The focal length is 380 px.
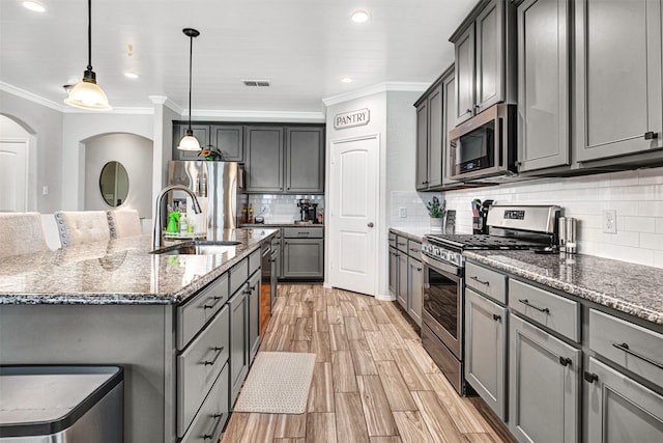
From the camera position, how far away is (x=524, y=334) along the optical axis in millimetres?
1565

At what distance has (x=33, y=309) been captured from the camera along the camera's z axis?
1.06 m

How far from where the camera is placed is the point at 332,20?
122 inches

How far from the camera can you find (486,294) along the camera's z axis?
1.92m

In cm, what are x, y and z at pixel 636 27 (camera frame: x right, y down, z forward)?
(111, -70, 137)

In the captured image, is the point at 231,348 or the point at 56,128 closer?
the point at 231,348

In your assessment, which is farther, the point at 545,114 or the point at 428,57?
the point at 428,57

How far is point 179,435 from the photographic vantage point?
45.1 inches

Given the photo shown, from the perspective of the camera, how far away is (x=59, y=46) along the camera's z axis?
370 cm

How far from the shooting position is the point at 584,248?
2.09m

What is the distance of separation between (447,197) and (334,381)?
2795 millimetres

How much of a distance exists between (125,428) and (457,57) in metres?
3.18

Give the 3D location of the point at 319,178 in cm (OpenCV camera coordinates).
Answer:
(-19, -67, 591)

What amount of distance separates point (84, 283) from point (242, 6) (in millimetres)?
2558

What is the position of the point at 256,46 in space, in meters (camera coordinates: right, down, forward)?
(-0.72, -1.68, 3.62)

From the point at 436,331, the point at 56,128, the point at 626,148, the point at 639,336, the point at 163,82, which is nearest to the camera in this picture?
the point at 639,336

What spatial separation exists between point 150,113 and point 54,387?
19.0 ft

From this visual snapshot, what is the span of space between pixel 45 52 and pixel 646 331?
16.8ft

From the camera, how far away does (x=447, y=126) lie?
354cm

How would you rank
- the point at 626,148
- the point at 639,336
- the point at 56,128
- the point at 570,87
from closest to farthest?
1. the point at 639,336
2. the point at 626,148
3. the point at 570,87
4. the point at 56,128

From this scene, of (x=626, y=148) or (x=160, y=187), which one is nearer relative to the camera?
(x=626, y=148)

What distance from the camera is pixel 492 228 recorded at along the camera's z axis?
2.99 metres

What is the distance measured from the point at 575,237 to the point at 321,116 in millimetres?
4551
